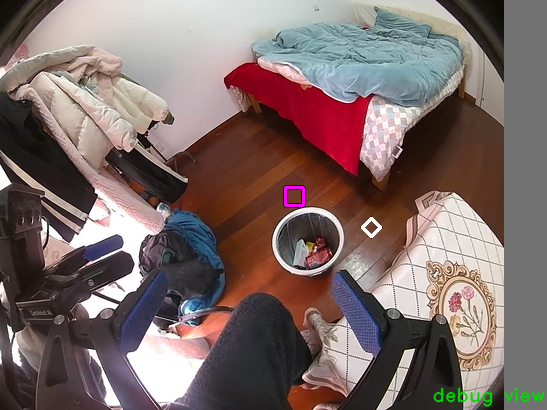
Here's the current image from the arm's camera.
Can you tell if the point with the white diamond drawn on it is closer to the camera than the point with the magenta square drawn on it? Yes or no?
yes
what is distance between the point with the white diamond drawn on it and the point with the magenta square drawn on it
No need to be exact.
about 457 millimetres
